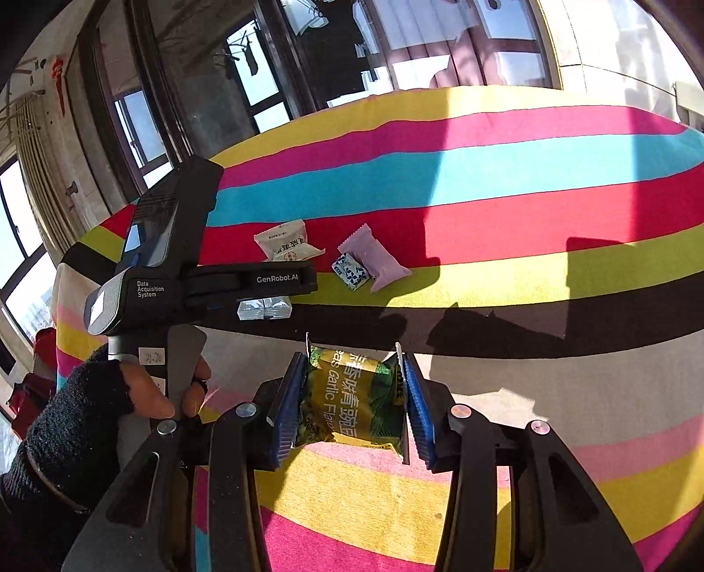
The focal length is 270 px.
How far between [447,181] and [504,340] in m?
0.164

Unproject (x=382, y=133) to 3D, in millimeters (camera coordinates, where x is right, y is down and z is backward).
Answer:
(32, -178, -266)

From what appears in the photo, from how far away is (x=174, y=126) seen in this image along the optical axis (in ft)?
2.151

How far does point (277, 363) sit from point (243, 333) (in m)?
0.063

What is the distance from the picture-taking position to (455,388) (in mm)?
148

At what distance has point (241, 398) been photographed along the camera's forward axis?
0.603 ft

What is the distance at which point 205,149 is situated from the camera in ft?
2.511

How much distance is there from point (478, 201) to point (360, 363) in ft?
0.654

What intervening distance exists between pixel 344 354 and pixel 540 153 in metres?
0.260

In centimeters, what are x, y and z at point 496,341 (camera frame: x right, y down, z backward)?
(9.5, 3.2, -16.1)

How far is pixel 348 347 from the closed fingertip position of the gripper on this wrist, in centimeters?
6.8

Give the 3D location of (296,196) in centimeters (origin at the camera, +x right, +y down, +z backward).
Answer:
(-7.0, -11.8, -31.2)

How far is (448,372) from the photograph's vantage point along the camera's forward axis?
158 mm

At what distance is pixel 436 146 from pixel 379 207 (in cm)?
9.2

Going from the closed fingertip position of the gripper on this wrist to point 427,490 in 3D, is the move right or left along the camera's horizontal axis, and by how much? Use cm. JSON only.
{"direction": "right", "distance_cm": 3.6}

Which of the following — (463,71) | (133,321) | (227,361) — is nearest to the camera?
(133,321)

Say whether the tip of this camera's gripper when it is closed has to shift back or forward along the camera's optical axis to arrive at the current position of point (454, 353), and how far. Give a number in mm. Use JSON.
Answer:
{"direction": "forward", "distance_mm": 38}

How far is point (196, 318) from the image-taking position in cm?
12.4

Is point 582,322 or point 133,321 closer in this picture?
point 133,321

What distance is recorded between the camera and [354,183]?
28.2 cm

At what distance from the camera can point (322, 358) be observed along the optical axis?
0.111m

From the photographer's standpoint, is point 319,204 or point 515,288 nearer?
point 515,288

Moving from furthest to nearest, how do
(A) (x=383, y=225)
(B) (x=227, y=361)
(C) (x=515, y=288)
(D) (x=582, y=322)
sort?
(A) (x=383, y=225), (B) (x=227, y=361), (C) (x=515, y=288), (D) (x=582, y=322)

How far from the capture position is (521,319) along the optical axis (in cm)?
16.3

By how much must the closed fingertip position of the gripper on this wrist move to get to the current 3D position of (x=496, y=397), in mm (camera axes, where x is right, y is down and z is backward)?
(82, 24, -4)

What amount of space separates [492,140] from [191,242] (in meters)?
0.278

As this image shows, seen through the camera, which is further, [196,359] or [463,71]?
[463,71]
